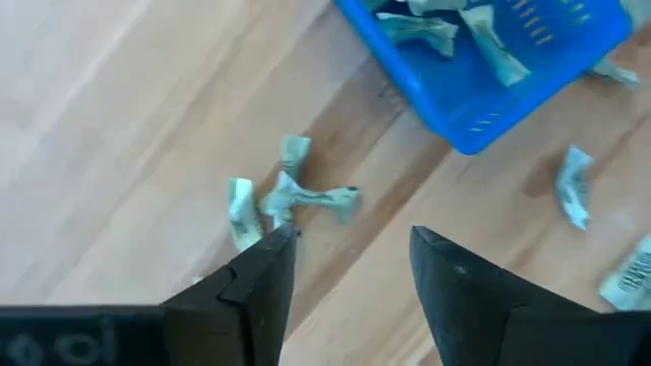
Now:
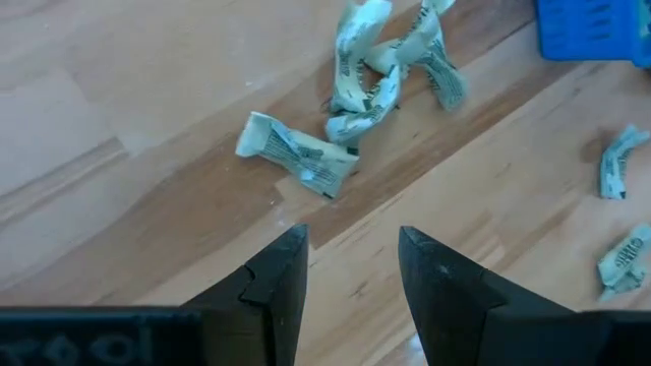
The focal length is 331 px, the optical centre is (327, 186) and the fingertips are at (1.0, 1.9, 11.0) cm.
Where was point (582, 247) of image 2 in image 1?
[570, 280]
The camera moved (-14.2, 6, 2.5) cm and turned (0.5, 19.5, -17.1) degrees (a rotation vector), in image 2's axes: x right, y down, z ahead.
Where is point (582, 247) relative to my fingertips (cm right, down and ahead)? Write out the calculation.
Match in image 1: (570, 280)
Lens distortion: small
Without the rotation = (570, 280) rotated by (-0.5, -19.5, 17.1) degrees = (398, 312)
Disparity in x = 398 − 582 = -184 px
Pixels from centre = 398 − 327 = 71 px
Depth = (focal length × move right − pixels from centre × move ahead) ÷ disparity = (331 × (-14.2) − 71 × 2.5) ÷ (-184) = (-4700.2 − 177.5) ÷ (-184) = -4877.7 ÷ (-184) = 26.5 cm
Right of the camera ≈ 20.7 cm
Down from the camera ≈ 5.0 cm
From the fingertips = (right, down, depth) − fingertips = (20.7, 5.0, 26.5) − (1.0, 1.9, 11.0) = (19.7, 3.1, 15.5) cm
Between the fingers? no
